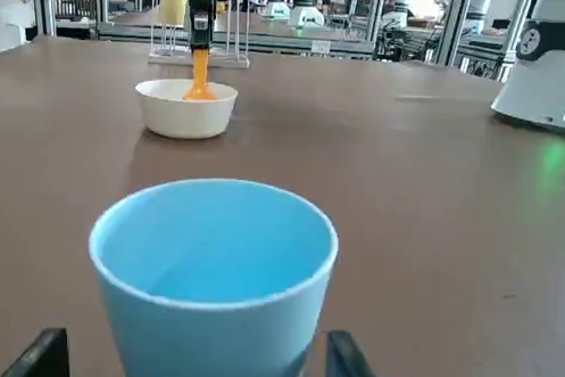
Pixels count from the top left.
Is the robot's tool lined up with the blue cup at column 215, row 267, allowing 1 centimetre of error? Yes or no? No.
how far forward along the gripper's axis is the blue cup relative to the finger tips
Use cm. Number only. 1.9
